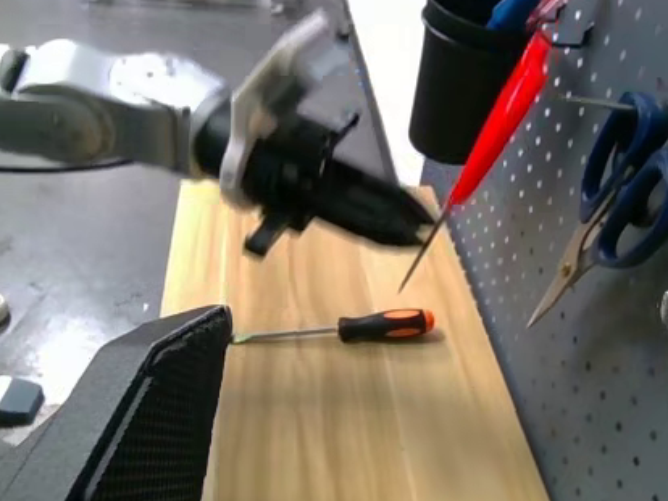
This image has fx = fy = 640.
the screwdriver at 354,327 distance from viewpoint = 54.8 centimeters
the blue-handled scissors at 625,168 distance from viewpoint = 29.9 centimeters
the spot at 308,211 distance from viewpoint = 39.8 centimeters
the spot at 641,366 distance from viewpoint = 33.6 centimeters
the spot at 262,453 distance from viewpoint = 45.9 centimeters
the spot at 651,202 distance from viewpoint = 30.0 centimeters
